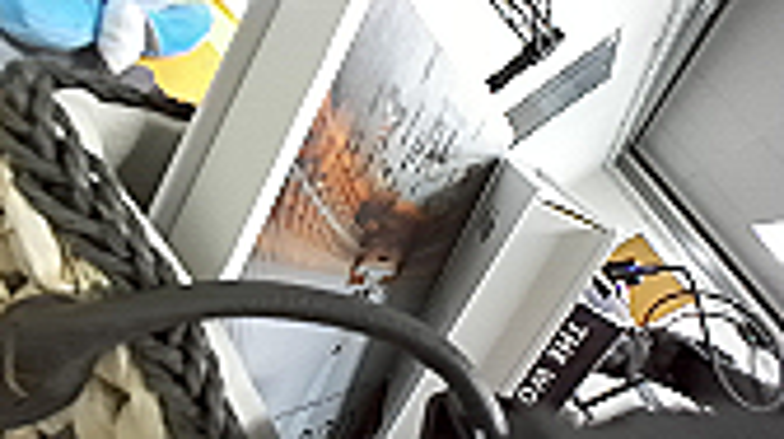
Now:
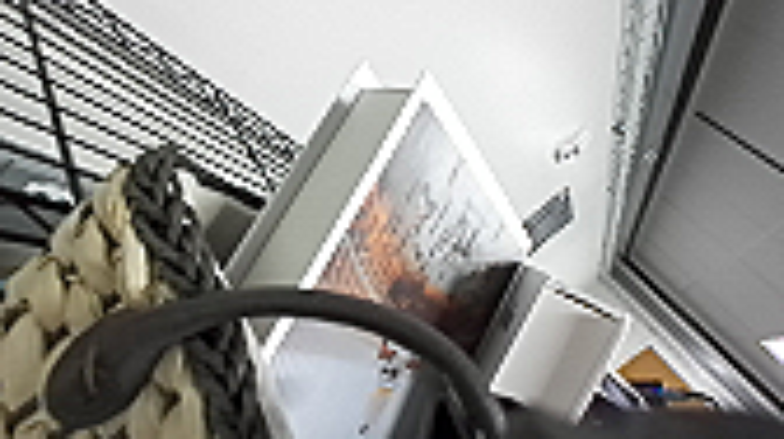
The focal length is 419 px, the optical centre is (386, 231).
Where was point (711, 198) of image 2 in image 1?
[747, 69]
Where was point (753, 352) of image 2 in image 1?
[741, 239]
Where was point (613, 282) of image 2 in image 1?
[615, 171]
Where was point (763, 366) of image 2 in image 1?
[746, 254]
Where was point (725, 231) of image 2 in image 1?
[751, 108]
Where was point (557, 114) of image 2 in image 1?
out of view
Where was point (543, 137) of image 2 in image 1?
out of view
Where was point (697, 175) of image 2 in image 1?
[739, 41]
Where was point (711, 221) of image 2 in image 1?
[739, 98]
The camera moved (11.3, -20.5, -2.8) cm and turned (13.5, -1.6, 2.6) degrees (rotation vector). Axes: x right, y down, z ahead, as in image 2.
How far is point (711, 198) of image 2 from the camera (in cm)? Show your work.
Same point in image 1: (747, 69)
Lens distortion: small
Without the rotation = (747, 69) rotated by (-13.5, 1.6, -2.6) degrees = (738, 157)
Disparity in y = 157 - 198 = -41 px
Pixels from centre = 157 - 231 = -74 px
Depth = (focal length * move down - pixels from centre * move ahead) / disparity = (419 * (-20.5) - (-74) * (-2.8)) / (-41) = (-8589.5 - 207.2) / (-41) = -8796.7 / (-41) = 214.6 cm
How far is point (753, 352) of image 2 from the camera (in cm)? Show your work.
Same point in image 1: (741, 239)
Lens distortion: small
Without the rotation = (741, 239) rotated by (-13.5, 1.6, -2.6) degrees = (775, 324)
Disparity in y = 324 - 352 = -28 px
Pixels from centre = 324 - 231 = 93 px
Depth = (focal length * move down - pixels from centre * move ahead) / disparity = (419 * (-20.5) - 93 * (-2.8)) / (-28) = (-8589.5 - (-260.4)) / (-28) = -8329.1 / (-28) = 297.5 cm
